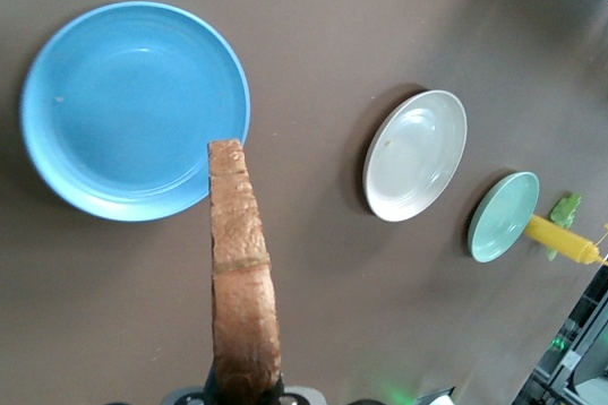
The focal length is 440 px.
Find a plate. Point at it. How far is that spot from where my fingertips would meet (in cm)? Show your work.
Where the fingertips would meet: pixel (247, 368), depth ~ 16.4 cm
Plate: pixel (137, 84), depth ~ 38.8 cm
Forward = object depth - fingertip depth = 38.8 - 16.4 = 22.4 cm
Right of the fingertips ~ -11.2 cm
Down from the fingertips ~ -16.7 cm
Distance = sqrt(forward**2 + right**2 + down**2) = sqrt(22.4**2 + (-11.2)**2 + (-16.7)**2) = 30.1 cm
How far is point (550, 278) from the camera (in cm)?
124.9
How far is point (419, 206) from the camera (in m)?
0.680
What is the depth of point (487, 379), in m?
1.338
